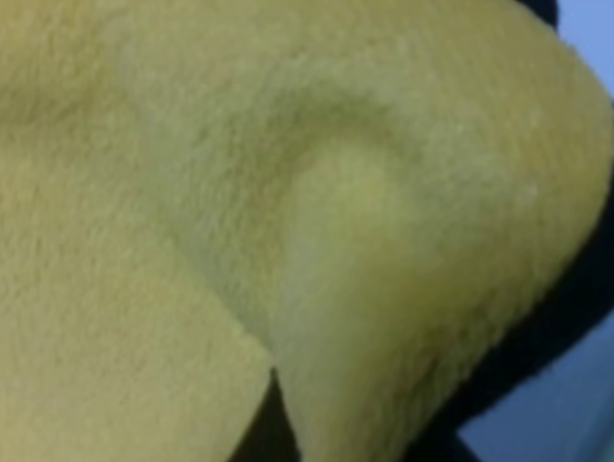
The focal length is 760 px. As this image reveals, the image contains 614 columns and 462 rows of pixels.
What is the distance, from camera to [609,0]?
0.177 meters

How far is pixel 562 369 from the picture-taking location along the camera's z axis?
199 mm

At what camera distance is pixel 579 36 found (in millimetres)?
177

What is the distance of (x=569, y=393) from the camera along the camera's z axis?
0.202 meters
